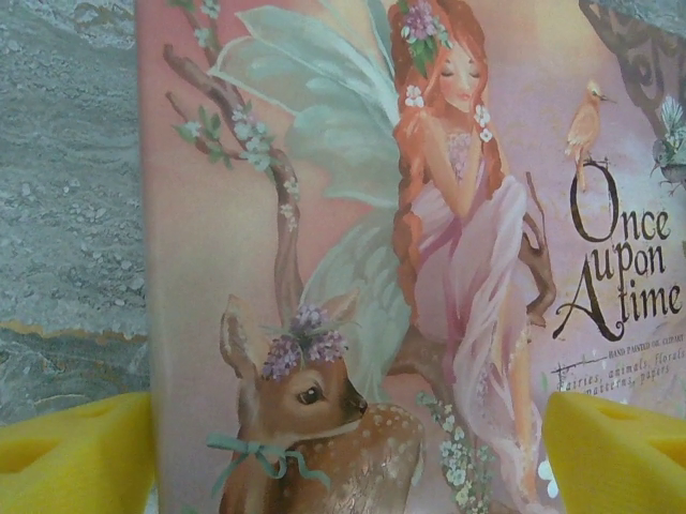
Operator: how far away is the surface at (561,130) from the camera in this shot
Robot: 127 millimetres
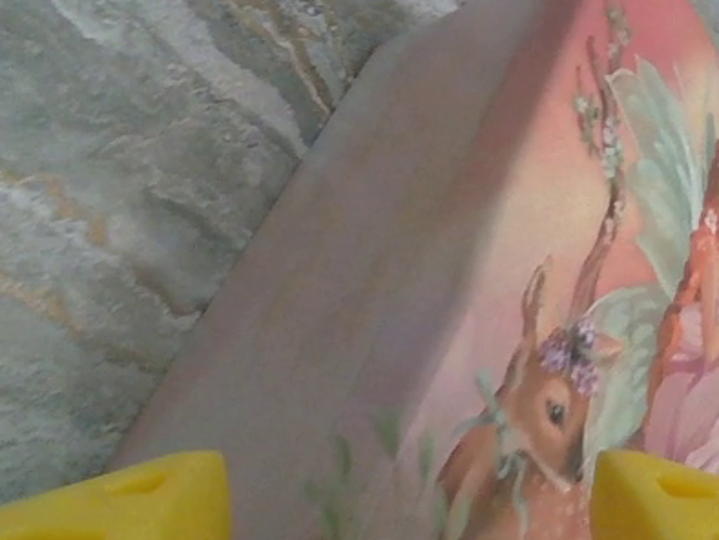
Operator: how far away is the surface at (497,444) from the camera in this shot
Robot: 110 millimetres
